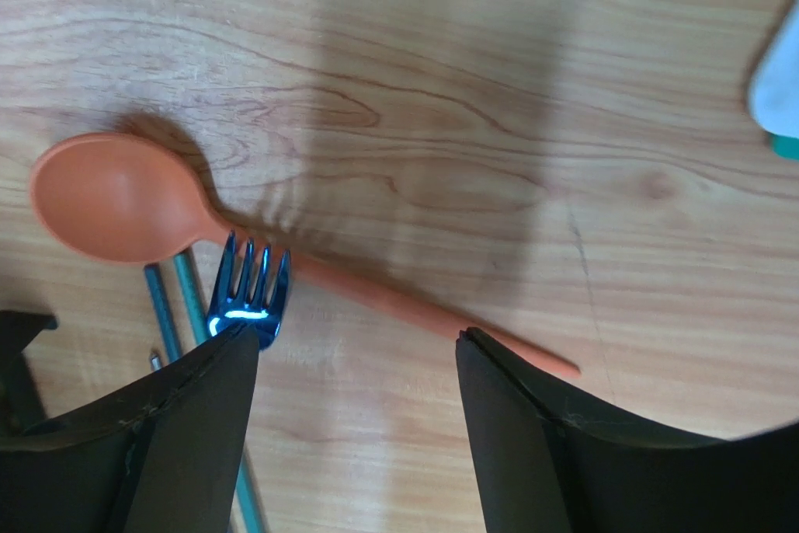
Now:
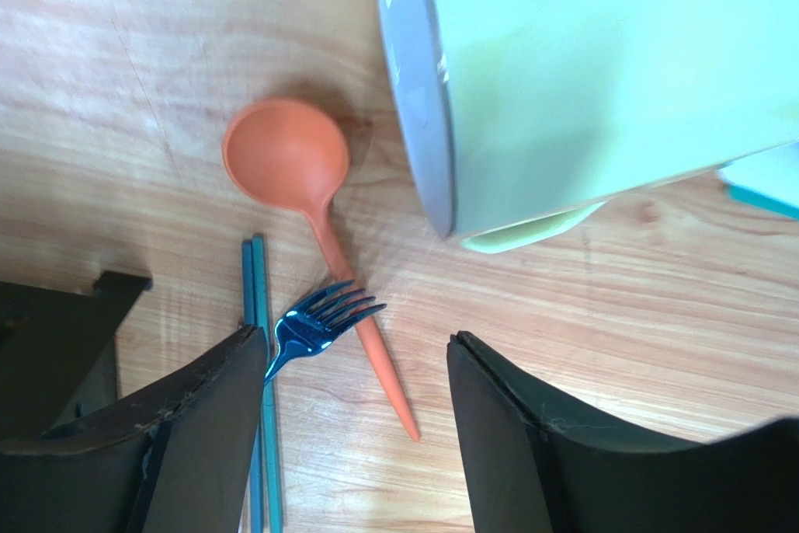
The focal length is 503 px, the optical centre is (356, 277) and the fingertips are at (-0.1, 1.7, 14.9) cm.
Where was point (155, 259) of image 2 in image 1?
[54, 294]
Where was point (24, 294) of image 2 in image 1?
out of view
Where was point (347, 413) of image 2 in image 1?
[312, 453]
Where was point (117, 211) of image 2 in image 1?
out of view
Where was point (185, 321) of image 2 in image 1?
[104, 360]
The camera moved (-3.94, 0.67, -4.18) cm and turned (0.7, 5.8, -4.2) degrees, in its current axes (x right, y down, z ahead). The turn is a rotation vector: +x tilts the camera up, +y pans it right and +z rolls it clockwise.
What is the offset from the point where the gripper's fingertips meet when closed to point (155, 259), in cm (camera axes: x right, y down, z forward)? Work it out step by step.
In image 1: (54, 294)
Lens distortion: small
With the camera's turn undone = (54, 294) rotated by (-0.7, -5.8, 4.2) degrees = (-21, 276)
Parallax in x = -21 − 155 = -176 px
Pixels from centre = -21 − 356 = -377 px
Depth = (focal length × move right − pixels from centre × move ahead) / parallax = (503 × (-3.94) − (-377) × (-4.18)) / (-176) = (-1981.82 − 1575.86) / (-176) = -3557.68 / (-176) = 20.2 cm
Right of the camera = (x − centre x) × depth / focal length = (155 − 356) × 20.2 / 503 = -8.1 cm
Down from the camera = (y − centre y) × depth / focal length = (259 − 277) × 20.2 / 503 = -0.7 cm
From the fingertips = (right, down, depth) − fingertips = (-8.1, -0.7, 20.2) − (-0.1, 1.7, 14.9) = (-8.0, -2.4, 5.3) cm
Between the fingers? no
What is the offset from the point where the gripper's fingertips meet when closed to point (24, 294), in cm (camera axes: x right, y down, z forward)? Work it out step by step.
In image 1: out of view, so can't triangulate
Estimated depth ≈ 18.7 cm
Right of the camera ≈ -12.5 cm
Down from the camera ≈ 0.6 cm
From the fingertips = (right, down, depth) − fingertips = (-12.5, 0.6, 18.7) − (-0.1, 1.7, 14.9) = (-12.4, -1.1, 3.8) cm
Between the fingers? no
